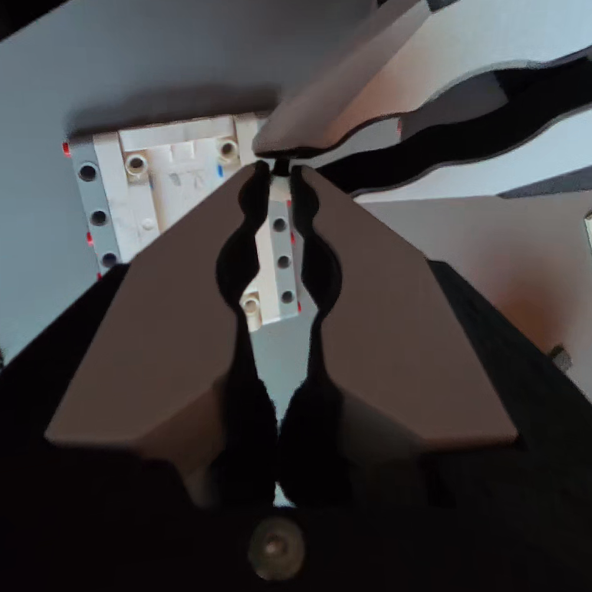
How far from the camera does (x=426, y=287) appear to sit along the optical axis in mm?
90

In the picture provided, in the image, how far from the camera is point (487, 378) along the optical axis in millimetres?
76

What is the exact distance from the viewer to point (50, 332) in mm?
81

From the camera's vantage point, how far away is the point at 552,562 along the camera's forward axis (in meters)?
0.055

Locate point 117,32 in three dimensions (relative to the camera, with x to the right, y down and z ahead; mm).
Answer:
(-59, -87, 142)

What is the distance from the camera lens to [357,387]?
7.4cm

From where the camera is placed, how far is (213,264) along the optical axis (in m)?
0.094

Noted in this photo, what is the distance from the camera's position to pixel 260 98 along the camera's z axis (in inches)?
6.54

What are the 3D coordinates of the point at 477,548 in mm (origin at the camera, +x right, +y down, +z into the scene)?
(19, 25, 55)

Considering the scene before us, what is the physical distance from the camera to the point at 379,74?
10.8 centimetres

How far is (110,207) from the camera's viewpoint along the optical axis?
16.4 cm
